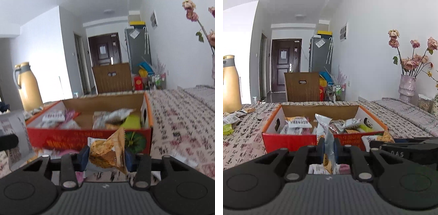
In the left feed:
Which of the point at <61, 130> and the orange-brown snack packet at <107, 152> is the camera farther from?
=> The point at <61, 130>
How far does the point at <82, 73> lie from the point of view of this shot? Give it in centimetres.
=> About 381.3cm
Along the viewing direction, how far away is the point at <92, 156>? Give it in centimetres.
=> About 11.9cm
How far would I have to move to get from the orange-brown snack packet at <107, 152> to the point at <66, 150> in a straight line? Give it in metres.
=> About 0.179m
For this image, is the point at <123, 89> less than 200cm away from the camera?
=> Yes
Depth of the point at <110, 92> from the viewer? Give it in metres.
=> About 1.275m
